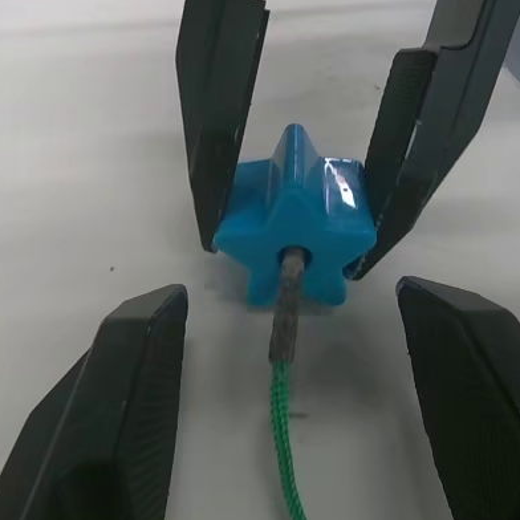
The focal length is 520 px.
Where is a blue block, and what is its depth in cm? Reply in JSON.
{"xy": [301, 198], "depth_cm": 9.9}
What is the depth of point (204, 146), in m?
0.103
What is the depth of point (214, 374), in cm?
10.8
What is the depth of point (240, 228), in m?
0.106
